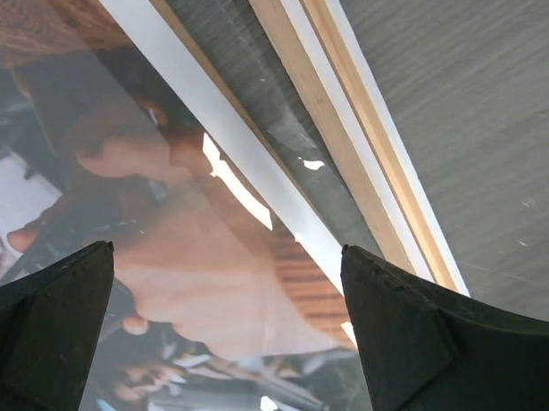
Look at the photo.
In the left-right direction, how far is the tan strip at [357, 90] from the fingers? I need it in cm.
Right by 5.6 cm.
Given the gripper's current pointing direction, how far ahead of the fingertips is the tan strip at [357, 90]? I need it in cm.
6.0 cm.
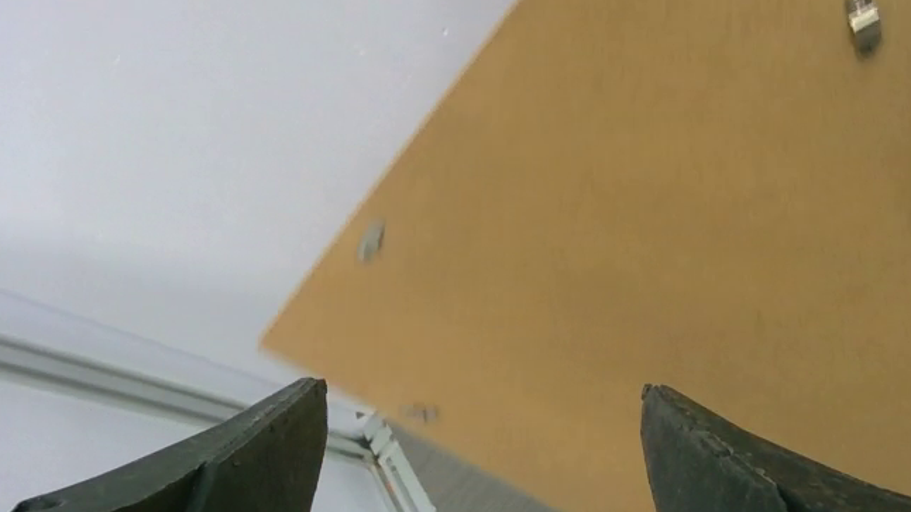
In the left-right direction, how far is the board at [660, 226] from the fingers? I need it in cm.
Right by 7.1 cm.
Given the gripper's current pointing direction, how far ahead of the fingertips is the board at [660, 226]? I need it in cm.
10.5 cm.
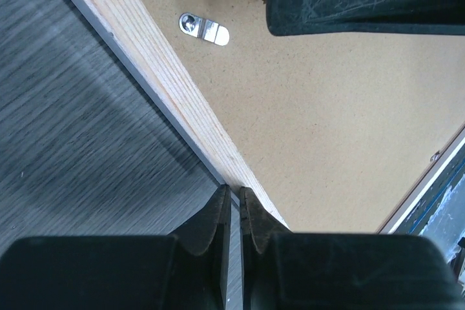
In the left-right direction, how far is the small metal clip from the fingers? I need it in cm.
Left by 1.4 cm.
Given the gripper's current pointing direction, how far ahead of the fingertips is the small metal clip? I need it in cm.
3.2 cm.
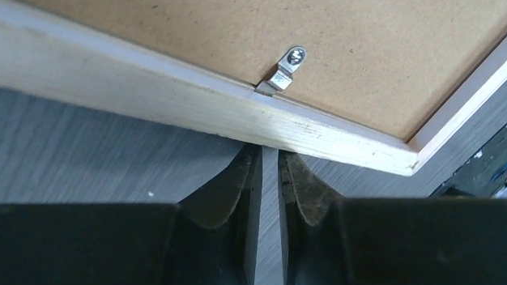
In the left-right direction, how far is the small metal clip at [273, 85] from the fingers? I need it in cm.
Right by 0.2 cm.
Given the gripper's current pointing direction, how far ahead of the fingertips is the small metal clip at [273, 85]? I need it in cm.
0.7 cm.
